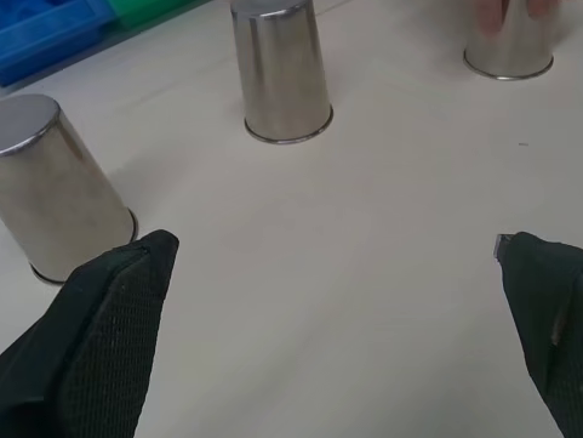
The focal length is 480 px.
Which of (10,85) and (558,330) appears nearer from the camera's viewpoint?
(558,330)

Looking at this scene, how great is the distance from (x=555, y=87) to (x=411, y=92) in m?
0.090

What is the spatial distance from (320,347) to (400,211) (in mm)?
86

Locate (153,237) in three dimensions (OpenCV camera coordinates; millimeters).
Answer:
(-28, 4, 98)

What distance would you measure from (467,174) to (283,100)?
111mm

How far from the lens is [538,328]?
84 millimetres

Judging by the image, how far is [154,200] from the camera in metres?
0.275

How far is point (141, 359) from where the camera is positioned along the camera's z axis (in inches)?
3.22

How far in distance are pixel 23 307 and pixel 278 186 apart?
5.61 inches

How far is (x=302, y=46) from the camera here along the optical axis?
25.7 cm

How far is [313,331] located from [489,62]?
225 millimetres

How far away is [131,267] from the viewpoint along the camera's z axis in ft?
0.265

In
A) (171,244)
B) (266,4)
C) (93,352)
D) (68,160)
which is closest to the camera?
(93,352)

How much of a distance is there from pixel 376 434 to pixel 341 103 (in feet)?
0.701

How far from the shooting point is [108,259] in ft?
0.267

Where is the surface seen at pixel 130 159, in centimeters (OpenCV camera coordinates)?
(-10.2, -3.8, 30.2)

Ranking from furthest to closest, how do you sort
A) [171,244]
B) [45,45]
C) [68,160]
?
1. [45,45]
2. [68,160]
3. [171,244]

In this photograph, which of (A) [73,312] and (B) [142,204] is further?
(B) [142,204]

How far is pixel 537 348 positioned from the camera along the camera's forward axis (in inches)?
3.32

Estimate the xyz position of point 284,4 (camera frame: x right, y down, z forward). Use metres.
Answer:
(-0.004, -0.113, 0.248)

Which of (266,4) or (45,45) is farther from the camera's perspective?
(45,45)

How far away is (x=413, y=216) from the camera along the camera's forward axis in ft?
0.793

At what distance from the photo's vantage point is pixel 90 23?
38.7 cm
